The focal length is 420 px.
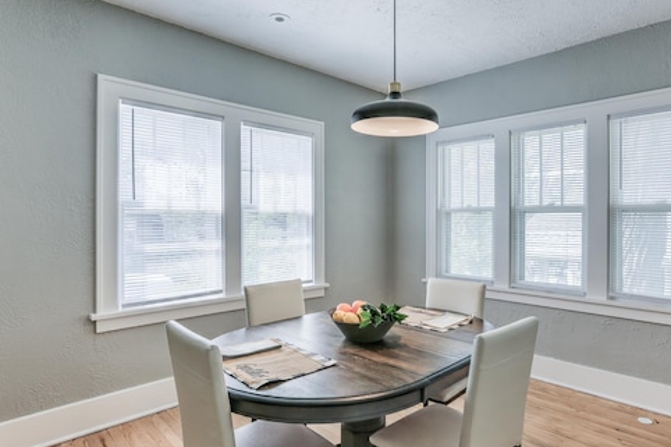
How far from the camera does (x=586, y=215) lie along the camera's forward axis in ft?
10.4

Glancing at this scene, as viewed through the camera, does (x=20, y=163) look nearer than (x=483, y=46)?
Yes

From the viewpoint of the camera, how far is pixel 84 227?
8.98ft

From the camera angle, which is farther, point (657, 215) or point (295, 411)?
point (657, 215)

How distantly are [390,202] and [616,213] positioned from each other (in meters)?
2.20

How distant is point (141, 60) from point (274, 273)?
1.89 m

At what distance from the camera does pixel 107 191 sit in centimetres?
281

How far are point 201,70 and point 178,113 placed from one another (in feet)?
1.25

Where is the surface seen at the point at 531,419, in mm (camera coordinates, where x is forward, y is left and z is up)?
(2748, -1309, -1308)

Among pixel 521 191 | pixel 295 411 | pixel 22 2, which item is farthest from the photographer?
pixel 521 191

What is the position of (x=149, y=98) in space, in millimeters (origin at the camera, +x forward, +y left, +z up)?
(2947, 1250, 853)

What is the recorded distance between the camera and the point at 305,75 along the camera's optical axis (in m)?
3.85

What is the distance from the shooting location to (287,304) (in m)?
2.80

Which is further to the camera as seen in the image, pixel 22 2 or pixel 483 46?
pixel 483 46

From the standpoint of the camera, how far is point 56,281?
265 cm

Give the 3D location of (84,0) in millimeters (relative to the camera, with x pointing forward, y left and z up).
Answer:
(2697, 1539, 1376)

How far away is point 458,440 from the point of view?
166 centimetres

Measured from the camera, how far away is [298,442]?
5.53 ft

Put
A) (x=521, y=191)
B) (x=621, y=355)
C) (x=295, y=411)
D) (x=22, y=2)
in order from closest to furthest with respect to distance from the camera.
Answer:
(x=295, y=411) < (x=22, y=2) < (x=621, y=355) < (x=521, y=191)

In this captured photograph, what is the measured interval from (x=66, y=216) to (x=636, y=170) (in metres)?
3.87

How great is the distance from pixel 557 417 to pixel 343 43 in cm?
313

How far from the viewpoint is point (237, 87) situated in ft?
11.2

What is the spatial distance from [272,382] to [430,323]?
1074 millimetres
